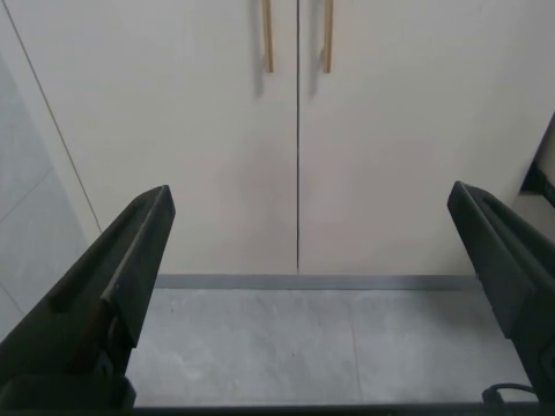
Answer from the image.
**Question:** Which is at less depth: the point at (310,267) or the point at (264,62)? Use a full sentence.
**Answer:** Checking the point at (310,267) against the point at (264,62), the one with less depth is the point at (264,62).

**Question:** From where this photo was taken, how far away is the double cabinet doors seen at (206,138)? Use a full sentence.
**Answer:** The image puts the double cabinet doors seen at (206,138) at a depth of 638 millimetres.

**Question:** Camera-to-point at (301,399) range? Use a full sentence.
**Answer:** From where the picture was taken, the point at (301,399) is about 754 millimetres away.

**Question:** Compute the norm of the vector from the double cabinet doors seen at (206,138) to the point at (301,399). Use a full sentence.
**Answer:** distance from the double cabinet doors seen at (206,138) to the point at (301,399) is roughly 542 millimetres

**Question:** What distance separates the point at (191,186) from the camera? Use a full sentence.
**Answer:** The point at (191,186) appears at a camera distance of 705 millimetres.

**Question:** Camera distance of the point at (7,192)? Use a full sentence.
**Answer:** The estimated depth of the point at (7,192) from the camera is 579 millimetres.

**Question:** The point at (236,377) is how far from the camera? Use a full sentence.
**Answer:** The camera is separated from the point at (236,377) by 797 millimetres.

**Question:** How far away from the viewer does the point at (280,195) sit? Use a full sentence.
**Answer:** Measured from the camera, the point at (280,195) is 713 millimetres away.

